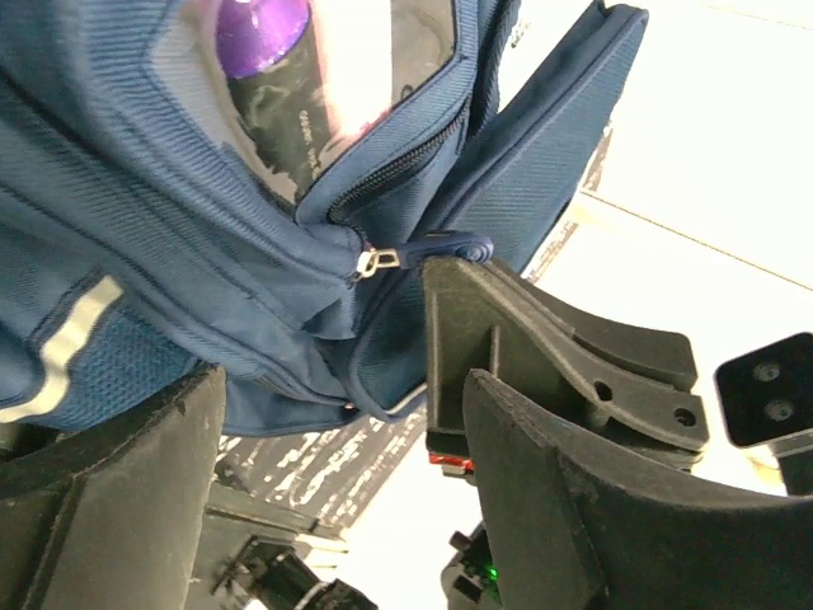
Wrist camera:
you're the gripper. is the purple cap at pixel x=267, y=38 less than 200 mm from your fingertips?
Answer: Yes
